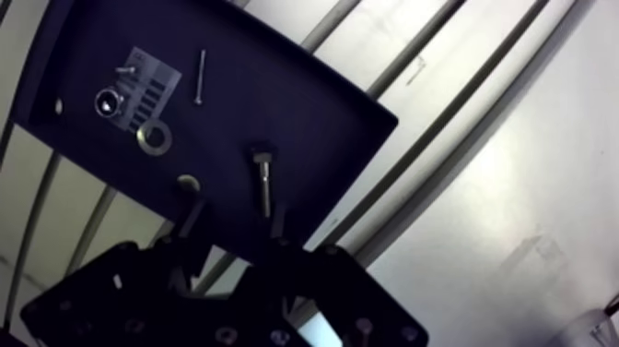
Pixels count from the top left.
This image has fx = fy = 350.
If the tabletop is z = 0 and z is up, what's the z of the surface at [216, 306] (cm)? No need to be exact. 13 centimetres
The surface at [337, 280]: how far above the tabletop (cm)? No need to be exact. 12 centimetres
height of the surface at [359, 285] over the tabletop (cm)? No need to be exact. 12 centimetres
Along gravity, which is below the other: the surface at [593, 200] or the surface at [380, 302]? the surface at [593, 200]
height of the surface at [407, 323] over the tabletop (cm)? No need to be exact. 14 centimetres
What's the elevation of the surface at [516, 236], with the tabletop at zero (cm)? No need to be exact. 0 centimetres
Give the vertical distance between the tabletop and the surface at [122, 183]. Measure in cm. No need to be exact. 2 centimetres
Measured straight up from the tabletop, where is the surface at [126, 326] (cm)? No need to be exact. 15 centimetres
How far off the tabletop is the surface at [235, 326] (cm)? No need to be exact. 14 centimetres
